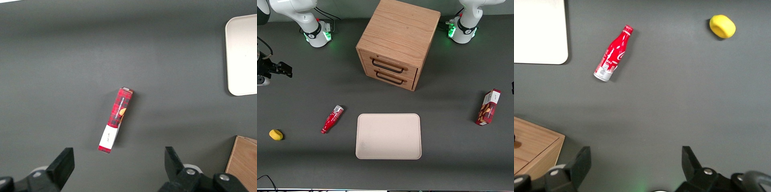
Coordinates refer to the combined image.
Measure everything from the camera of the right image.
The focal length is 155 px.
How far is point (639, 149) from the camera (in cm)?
59.7
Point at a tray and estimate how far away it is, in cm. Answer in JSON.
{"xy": [539, 32], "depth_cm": 49.9}
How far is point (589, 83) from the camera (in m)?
0.539
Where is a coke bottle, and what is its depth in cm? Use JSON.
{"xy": [613, 54], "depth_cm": 47.5}
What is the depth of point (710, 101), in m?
0.556
